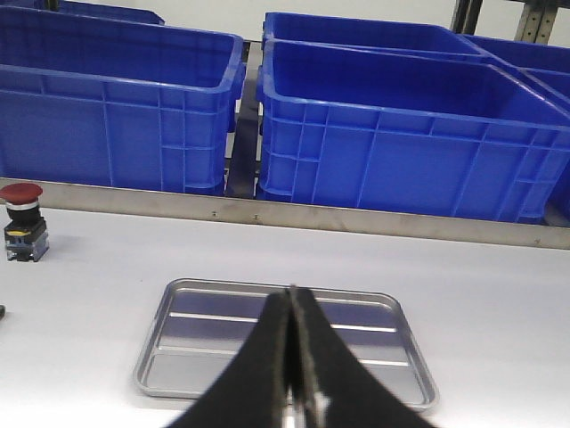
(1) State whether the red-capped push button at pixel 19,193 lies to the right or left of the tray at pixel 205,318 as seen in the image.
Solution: Left
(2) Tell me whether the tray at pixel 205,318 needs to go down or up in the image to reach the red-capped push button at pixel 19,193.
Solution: Up
